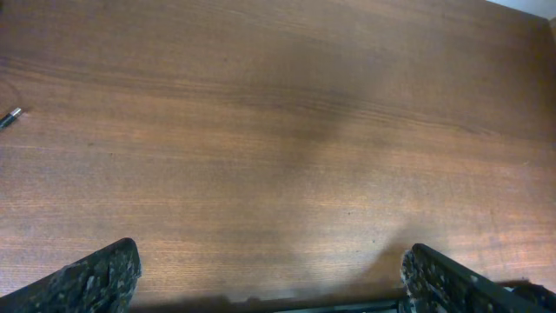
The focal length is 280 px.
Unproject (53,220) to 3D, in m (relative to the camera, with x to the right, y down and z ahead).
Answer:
(-0.291, 0.082, 0.361)

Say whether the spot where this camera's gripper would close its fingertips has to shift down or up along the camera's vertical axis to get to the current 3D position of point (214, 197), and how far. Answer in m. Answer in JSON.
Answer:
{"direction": "down", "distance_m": 0.028}

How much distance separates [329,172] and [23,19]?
0.529 metres

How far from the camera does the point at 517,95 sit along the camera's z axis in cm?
72.8

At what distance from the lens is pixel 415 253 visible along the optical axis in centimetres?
9.3

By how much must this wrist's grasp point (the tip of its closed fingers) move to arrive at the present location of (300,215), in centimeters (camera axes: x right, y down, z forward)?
(3.6, 6.2, 36.9)

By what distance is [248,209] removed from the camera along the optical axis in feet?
1.445

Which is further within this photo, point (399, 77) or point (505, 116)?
point (505, 116)

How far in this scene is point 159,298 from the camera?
37.4cm

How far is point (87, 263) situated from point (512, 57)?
1027 millimetres

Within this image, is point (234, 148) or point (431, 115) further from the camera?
point (431, 115)

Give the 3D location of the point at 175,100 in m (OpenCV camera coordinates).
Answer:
(-0.165, -0.090, 0.451)

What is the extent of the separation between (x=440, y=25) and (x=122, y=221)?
82.1 cm

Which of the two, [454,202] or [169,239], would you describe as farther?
[454,202]

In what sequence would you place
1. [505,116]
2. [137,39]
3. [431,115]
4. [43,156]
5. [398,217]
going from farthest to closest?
[505,116]
[431,115]
[398,217]
[137,39]
[43,156]

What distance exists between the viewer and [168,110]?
1.451 ft

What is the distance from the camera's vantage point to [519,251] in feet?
1.932

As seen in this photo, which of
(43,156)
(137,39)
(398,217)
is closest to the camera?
(43,156)

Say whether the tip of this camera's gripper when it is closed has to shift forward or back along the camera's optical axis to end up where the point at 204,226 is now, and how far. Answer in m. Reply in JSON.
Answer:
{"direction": "forward", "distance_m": 0.319}

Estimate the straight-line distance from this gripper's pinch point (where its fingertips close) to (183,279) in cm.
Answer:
34.9

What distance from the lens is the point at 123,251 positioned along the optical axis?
3.34 inches

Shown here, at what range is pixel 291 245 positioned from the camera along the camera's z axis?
1.465 ft

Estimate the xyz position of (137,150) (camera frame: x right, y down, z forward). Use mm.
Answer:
(-208, -9, 414)

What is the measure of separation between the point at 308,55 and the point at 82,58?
1.263 ft

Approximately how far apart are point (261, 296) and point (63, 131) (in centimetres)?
36.7

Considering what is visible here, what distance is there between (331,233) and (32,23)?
56.3cm

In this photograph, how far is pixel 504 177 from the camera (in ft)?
2.076
